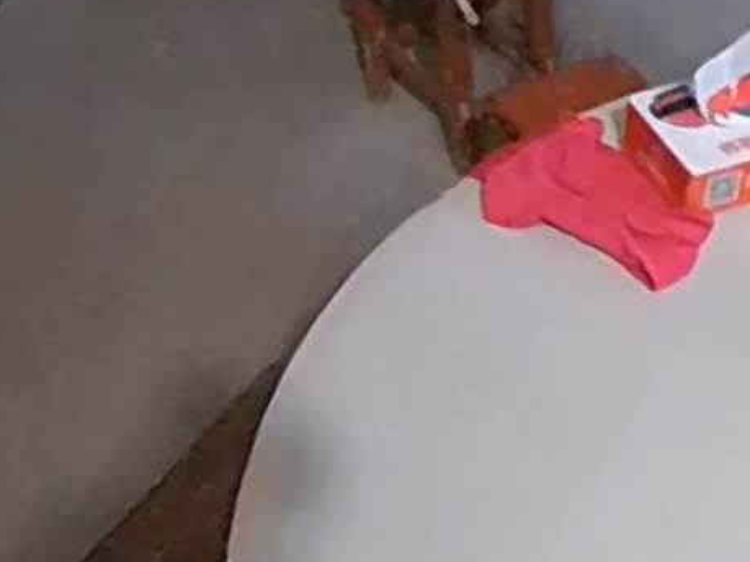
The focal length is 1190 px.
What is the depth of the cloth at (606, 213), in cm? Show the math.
Edges: (484, 159), (701, 249)
True size: about 18.7 cm
Apparent size = sqrt((701 - 484)^2 + (249 - 159)^2) = 235 px
Distance from the camera = focal length * true size / apparent size = 1190 * 18.7 / 235 = 94.7 cm
